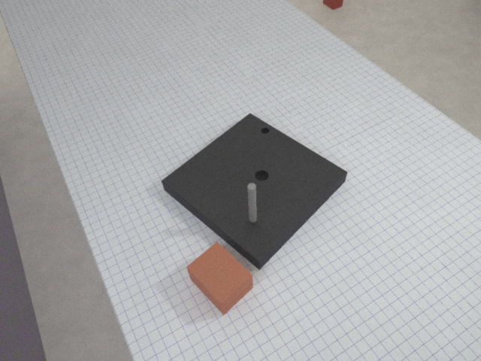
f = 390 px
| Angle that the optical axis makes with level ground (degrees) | 52° |
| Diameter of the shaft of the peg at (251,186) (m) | 0.009 meters |
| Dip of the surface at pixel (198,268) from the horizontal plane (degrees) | 0° |
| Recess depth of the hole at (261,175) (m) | 0.010 meters |
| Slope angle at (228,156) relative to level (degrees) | 0° |
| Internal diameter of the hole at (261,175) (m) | 0.019 meters |
